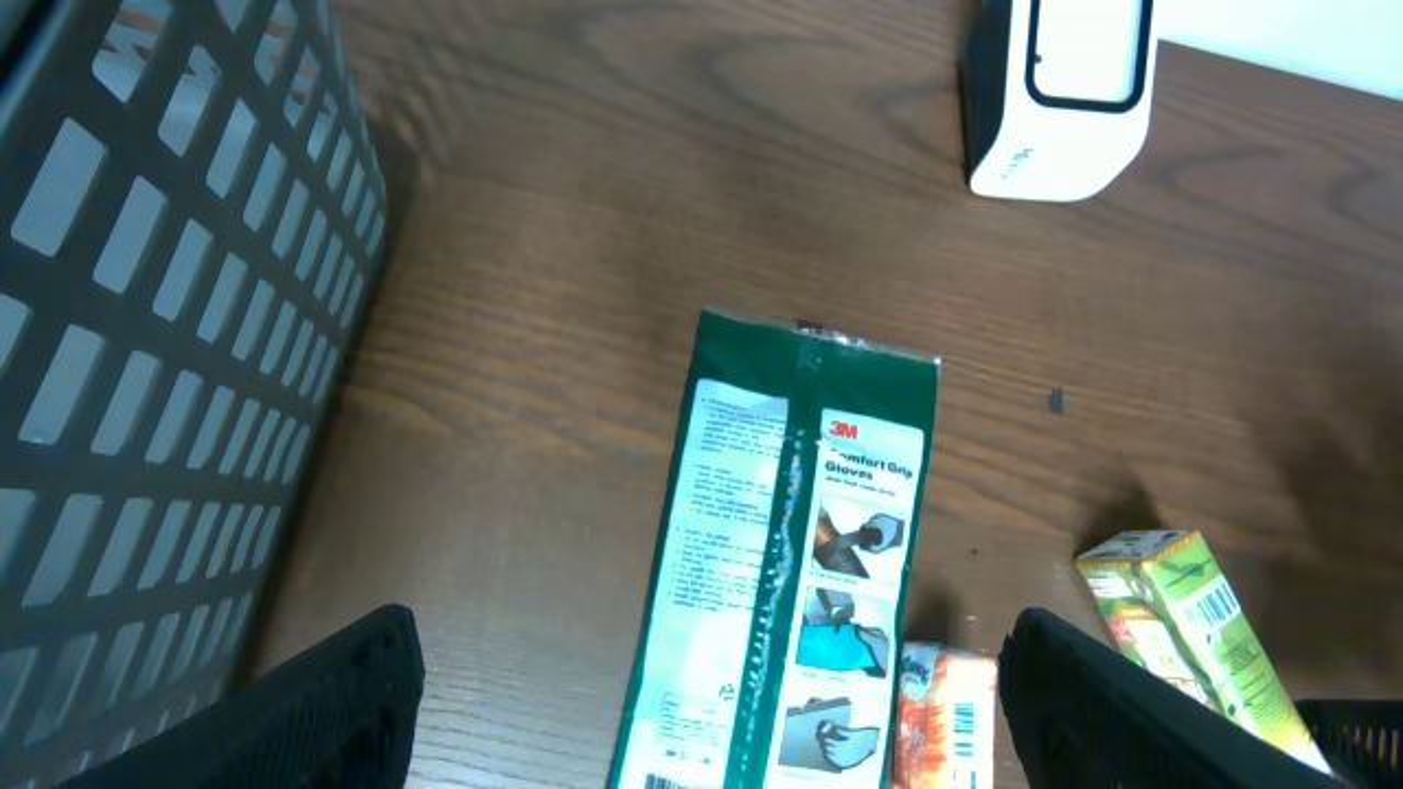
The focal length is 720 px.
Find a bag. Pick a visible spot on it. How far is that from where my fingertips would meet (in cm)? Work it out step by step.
Where the fingertips would meet: pixel (699, 647), depth ≈ 9.5 cm
Bag: pixel (757, 704), depth ≈ 34.5 cm
Forward = object depth − fingertip depth = 34.5 − 9.5 = 25.0 cm
Right of the fingertips ≈ 2.6 cm
Down from the fingertips ≈ 11.7 cm
Distance = √(forward² + right² + down²) = √(25.0² + 2.6² + 11.7²) = 27.7 cm
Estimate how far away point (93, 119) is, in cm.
14.2
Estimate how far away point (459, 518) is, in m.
0.36
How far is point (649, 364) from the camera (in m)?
0.39
